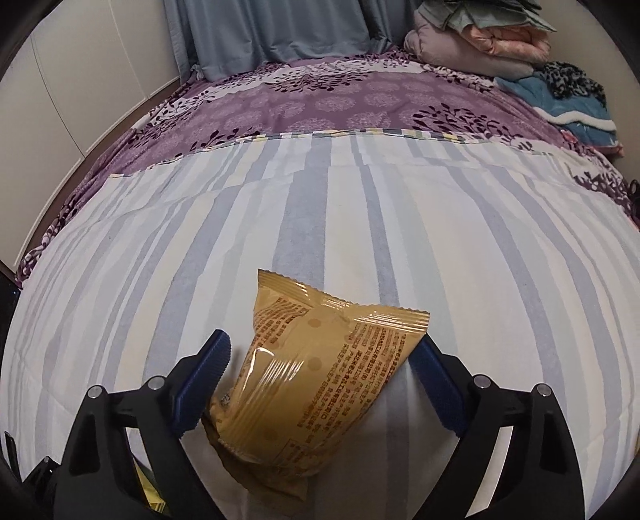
[INFO] viewer distance to the spot at <379, 125>: 41.0 cm
[INFO] camera range to the spot at <207, 325>: 14.0 cm
[INFO] the spot at <207, 325> to the spot at <345, 351> dist: 9.6 cm
